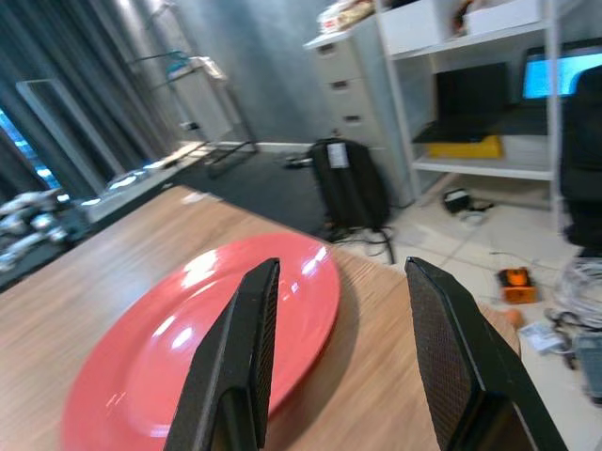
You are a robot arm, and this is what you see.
measured depth of the point at column 329, row 394: 21.5 centimetres
distance from camera to the point at column 492, row 352: 6.7 centimetres
depth to the point at column 420, row 243: 125.2 centimetres
the point at column 598, row 246 farther than the point at column 292, row 407 by: 67.9 centimetres
Euclidean the point at column 420, row 243–the point at column 292, row 407: 111.2 centimetres
